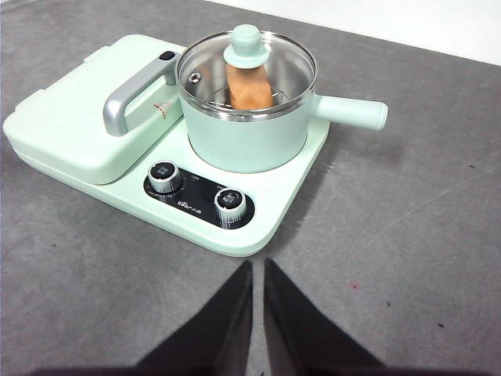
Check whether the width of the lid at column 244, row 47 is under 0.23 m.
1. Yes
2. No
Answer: 1. Yes
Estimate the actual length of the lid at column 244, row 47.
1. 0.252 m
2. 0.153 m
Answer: 2. 0.153 m
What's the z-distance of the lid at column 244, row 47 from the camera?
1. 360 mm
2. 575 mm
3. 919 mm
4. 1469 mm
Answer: 1. 360 mm
